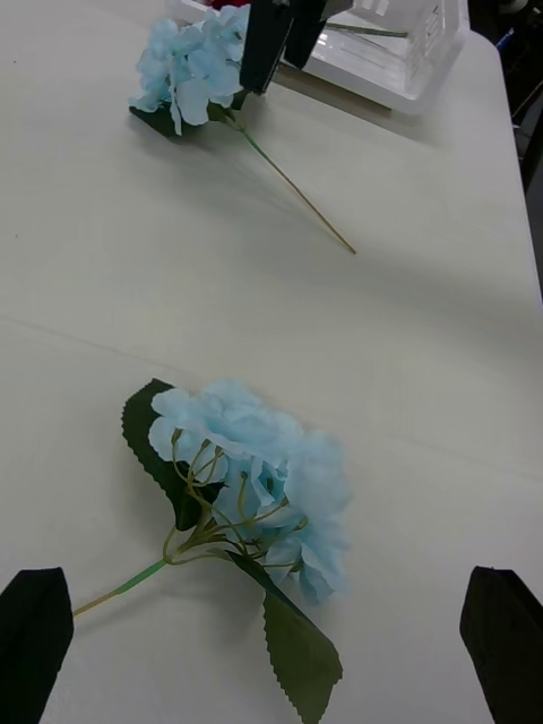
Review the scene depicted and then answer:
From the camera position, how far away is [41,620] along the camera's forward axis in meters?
0.09

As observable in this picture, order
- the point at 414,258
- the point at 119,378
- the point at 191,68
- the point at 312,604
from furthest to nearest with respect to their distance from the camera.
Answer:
the point at 414,258, the point at 191,68, the point at 119,378, the point at 312,604

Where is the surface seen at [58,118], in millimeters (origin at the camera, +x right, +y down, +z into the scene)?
(-211, -245, 440)

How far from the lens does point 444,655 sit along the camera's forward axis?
0.31 metres

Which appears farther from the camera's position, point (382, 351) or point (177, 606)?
point (382, 351)

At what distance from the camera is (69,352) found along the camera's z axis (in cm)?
33.3

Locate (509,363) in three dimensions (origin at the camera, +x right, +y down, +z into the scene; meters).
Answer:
(0.248, 0.002, 0.456)

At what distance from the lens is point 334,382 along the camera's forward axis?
38.5 cm

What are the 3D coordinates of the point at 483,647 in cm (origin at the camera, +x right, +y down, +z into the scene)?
(4.5, 6.0, 9.3)

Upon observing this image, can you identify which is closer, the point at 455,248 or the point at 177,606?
the point at 177,606

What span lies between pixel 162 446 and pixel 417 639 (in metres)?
0.22

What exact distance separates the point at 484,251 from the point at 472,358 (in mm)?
166

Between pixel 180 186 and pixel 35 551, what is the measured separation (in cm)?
34.5

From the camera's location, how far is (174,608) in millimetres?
276

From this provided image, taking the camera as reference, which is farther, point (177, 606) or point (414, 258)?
point (414, 258)

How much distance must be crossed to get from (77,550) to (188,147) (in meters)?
0.40

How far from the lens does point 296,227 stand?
1.511 feet

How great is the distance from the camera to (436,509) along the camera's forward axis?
357mm

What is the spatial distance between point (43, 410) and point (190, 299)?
0.15 m

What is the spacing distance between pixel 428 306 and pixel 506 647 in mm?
410

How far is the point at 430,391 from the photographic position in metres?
0.41

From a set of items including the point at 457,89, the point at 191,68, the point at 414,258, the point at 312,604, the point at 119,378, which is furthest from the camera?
the point at 457,89

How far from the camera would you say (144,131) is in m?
0.46
